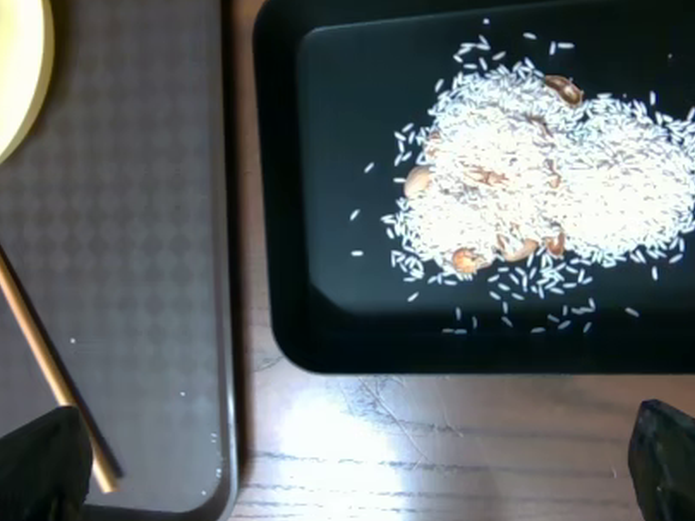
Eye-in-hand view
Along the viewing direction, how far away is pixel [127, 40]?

31.1 centimetres

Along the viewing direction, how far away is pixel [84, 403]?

34.3 centimetres

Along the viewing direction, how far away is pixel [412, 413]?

31.0 centimetres

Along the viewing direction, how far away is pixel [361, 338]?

30.7 centimetres

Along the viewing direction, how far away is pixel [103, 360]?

33.8 centimetres

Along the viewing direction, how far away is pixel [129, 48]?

31.1 centimetres

